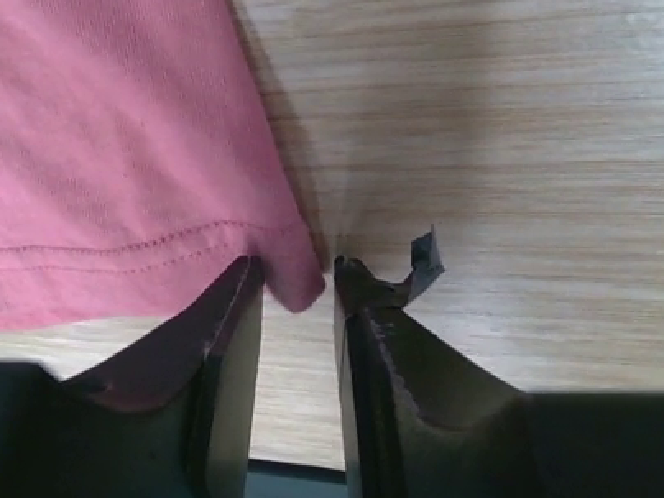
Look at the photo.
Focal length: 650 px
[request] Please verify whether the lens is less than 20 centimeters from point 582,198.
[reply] yes
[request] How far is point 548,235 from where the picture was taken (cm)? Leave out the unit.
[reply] 13.3
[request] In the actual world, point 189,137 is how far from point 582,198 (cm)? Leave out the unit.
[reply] 8.0
